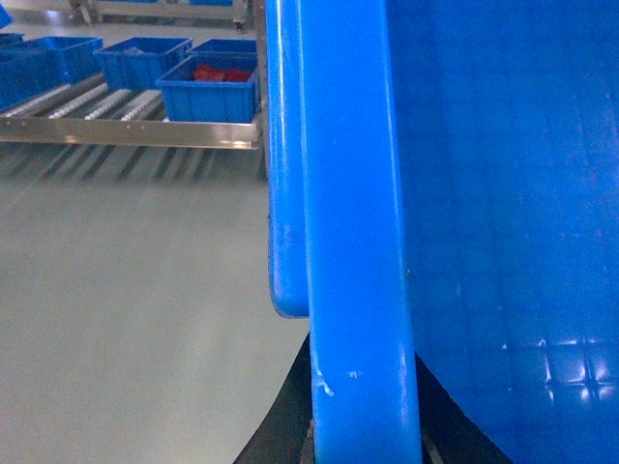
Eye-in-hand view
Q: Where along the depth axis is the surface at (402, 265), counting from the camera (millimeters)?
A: 64 mm
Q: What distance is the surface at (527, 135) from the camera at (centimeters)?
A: 23.2 cm
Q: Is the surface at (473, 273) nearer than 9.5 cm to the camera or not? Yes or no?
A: No
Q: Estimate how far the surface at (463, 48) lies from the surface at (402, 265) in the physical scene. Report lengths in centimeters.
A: 22.9 cm
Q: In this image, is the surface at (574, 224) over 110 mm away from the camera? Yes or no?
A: Yes
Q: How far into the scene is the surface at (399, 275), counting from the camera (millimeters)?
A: 64 mm
